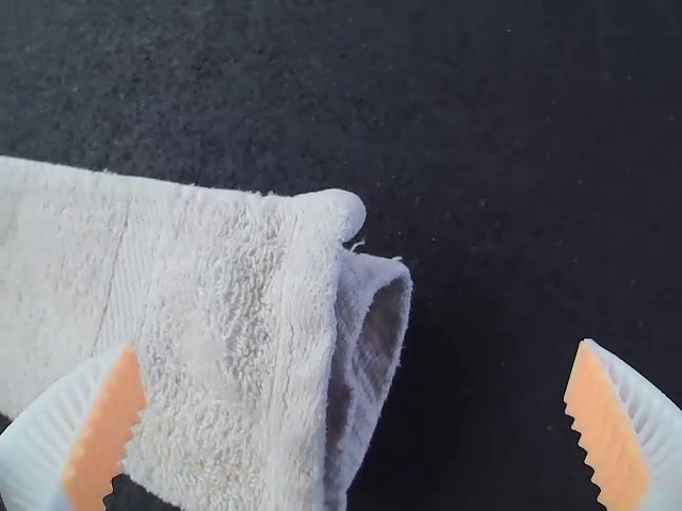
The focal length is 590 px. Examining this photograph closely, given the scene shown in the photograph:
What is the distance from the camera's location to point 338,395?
0.143 meters

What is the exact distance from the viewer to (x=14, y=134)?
0.727ft

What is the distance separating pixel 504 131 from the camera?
174 millimetres

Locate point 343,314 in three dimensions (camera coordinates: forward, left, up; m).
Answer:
(0.141, 0.001, -0.011)

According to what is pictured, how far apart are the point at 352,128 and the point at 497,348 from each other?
8.2 cm

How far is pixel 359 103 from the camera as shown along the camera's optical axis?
0.185 metres

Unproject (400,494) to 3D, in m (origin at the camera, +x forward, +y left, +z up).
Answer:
(0.161, -0.015, -0.067)

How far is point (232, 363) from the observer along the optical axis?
0.477ft

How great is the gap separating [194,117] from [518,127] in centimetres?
11.1

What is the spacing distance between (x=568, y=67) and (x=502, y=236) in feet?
0.210

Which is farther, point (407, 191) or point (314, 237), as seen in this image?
point (407, 191)

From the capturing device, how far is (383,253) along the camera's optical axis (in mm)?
176

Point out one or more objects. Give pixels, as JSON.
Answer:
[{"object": "towel", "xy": [214, 320]}]

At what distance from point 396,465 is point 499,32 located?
0.144 m

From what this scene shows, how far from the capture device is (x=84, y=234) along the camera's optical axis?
182mm

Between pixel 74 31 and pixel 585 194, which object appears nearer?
pixel 585 194

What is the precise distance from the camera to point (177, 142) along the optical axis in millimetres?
197

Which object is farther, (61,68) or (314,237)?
(61,68)
